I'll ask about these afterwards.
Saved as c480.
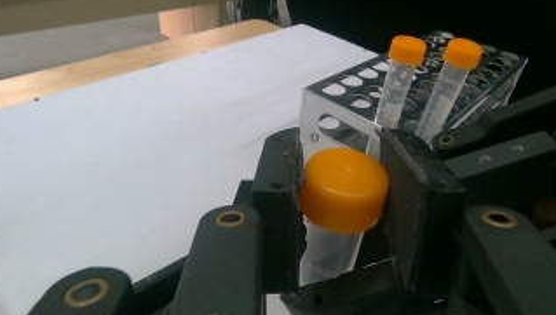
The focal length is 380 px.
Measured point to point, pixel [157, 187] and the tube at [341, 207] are 22.8 centimetres apart.
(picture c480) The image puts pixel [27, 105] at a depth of 36.7 centimetres.
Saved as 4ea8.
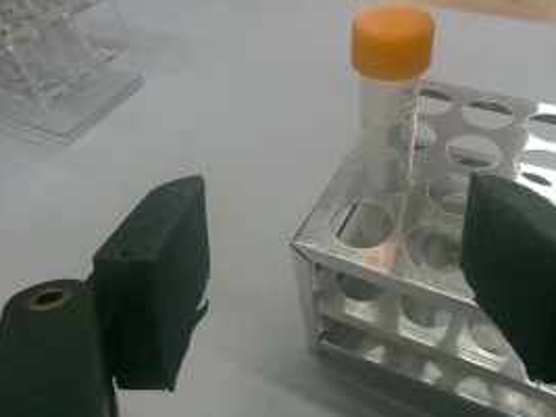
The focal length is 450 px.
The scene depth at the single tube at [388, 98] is 12.0 centimetres.
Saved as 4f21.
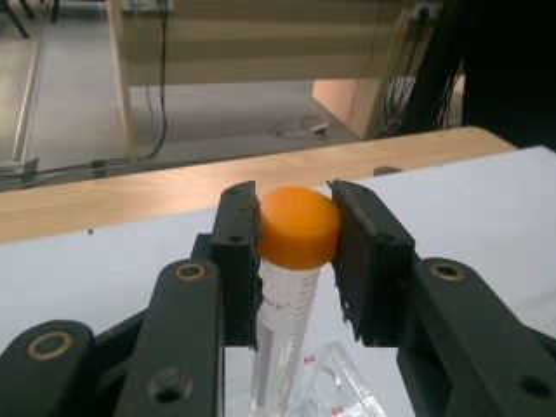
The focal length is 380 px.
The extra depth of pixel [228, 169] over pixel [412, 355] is 36.1 centimetres.
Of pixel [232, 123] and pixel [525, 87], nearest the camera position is pixel [525, 87].
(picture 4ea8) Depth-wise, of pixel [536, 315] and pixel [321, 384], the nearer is pixel [536, 315].
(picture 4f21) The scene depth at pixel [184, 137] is 179.2 centimetres.
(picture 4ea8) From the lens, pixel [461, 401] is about 16.9 centimetres away.
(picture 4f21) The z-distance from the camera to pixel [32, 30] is 278.4 centimetres.
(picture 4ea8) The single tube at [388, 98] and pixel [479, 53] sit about 26.2 centimetres from each other.
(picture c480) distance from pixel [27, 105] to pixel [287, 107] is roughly 24.7 centimetres
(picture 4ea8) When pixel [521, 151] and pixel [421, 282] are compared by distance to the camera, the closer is pixel [421, 282].
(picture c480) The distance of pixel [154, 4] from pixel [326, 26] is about 73.6 centimetres.
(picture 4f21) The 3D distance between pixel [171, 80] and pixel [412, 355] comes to 149.0 centimetres.
